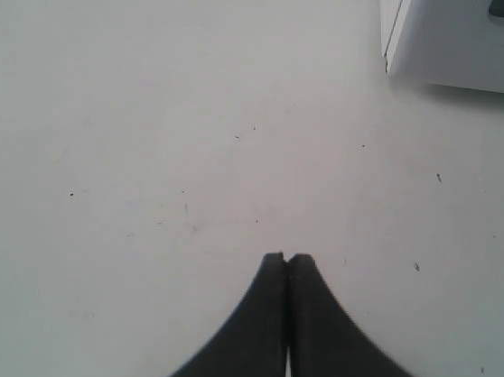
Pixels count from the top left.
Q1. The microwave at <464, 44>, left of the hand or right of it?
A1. right

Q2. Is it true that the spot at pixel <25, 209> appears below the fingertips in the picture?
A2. no

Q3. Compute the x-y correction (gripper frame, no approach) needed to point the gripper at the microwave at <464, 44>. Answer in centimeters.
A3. right by 12.3, then up by 4.3

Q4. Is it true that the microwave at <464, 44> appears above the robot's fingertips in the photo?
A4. yes

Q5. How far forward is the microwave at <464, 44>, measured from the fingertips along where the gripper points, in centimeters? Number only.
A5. 21.4

